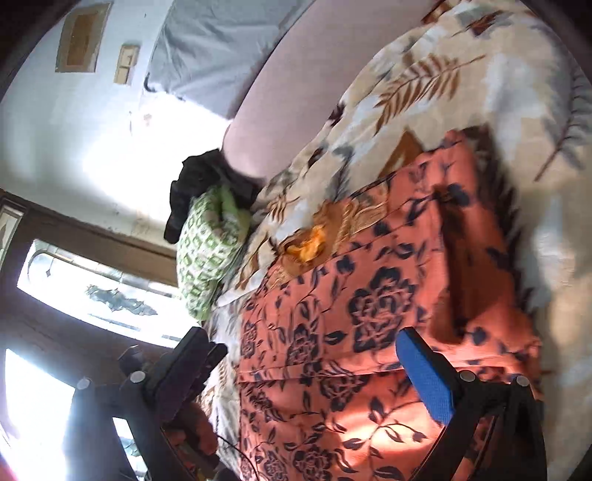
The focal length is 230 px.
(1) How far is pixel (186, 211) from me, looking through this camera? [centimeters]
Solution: 66.4 centimeters.
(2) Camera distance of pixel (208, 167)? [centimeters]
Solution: 58.0 centimeters.
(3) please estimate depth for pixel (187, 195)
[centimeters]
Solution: 66.4 centimeters.
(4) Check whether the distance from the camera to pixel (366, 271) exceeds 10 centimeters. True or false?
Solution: True.
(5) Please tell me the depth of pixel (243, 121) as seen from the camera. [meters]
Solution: 0.466 meters.
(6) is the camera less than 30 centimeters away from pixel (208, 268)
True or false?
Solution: False.
